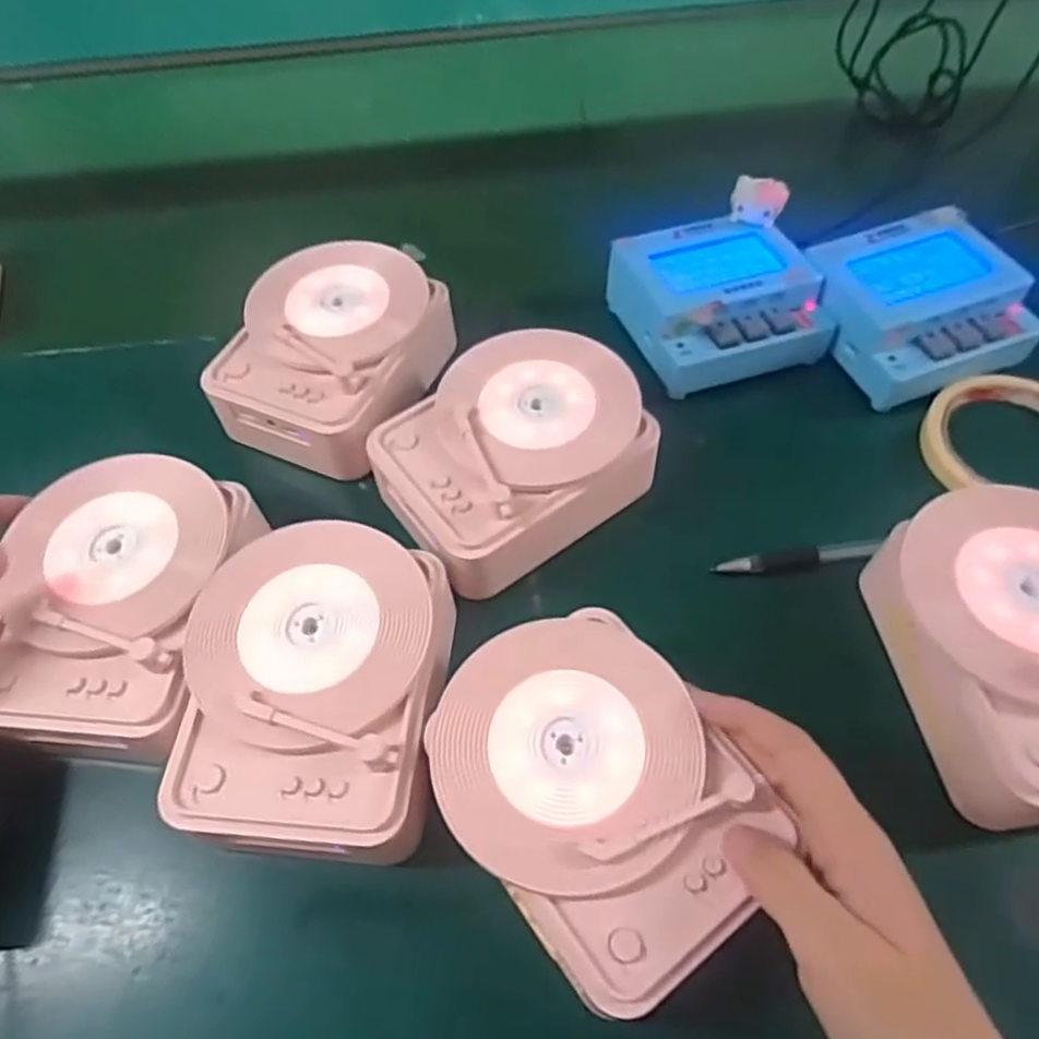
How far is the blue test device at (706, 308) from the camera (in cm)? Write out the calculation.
Endpoints: (622, 327), (818, 273)
True size ≈ 12.0 cm
Apparent size = sqrt((818 - 622)^2 + (327 - 273)^2) = 203 px
Focal length ≈ 750 px
Distance from the camera = focal length * true size / apparent size = 750 * 12.0 / 203 = 44.3 cm
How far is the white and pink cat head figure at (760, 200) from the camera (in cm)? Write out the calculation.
Endpoints: (730, 197), (789, 197)
True size ≈ 3.5 cm
Apparent size = 789 - 730 = 59 px
Distance from the camera = focal length * true size / apparent size = 750 * 3.5 / 59 = 44.5 cm
